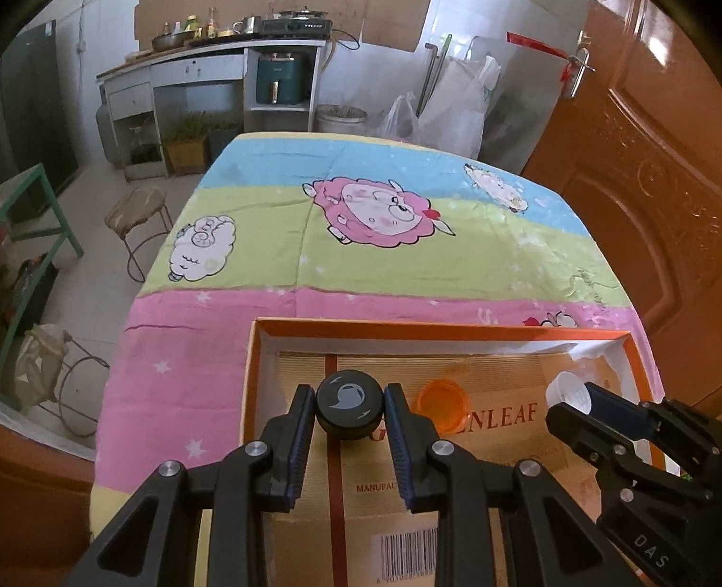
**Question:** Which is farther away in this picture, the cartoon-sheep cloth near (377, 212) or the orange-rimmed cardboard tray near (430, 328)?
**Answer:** It would be the cartoon-sheep cloth.

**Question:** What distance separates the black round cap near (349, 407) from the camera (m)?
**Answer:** The camera is 0.109 meters from the black round cap near (349, 407).

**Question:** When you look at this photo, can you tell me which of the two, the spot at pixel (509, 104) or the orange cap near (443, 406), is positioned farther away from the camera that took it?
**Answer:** The spot at pixel (509, 104) is further away.

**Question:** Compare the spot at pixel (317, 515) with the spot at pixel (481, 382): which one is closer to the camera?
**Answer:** It looks like the spot at pixel (317, 515) is nearer.

